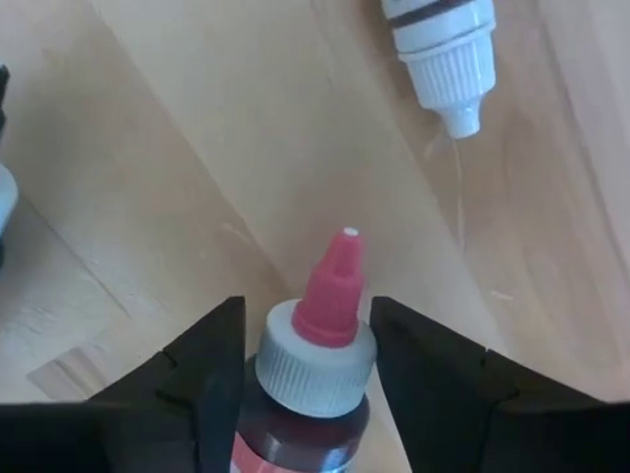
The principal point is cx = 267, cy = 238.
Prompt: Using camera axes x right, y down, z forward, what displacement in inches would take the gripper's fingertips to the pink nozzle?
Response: (0.1, 0.0, -0.7)

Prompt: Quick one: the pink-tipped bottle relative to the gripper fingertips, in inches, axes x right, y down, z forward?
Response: (-0.1, 0.8, -0.7)

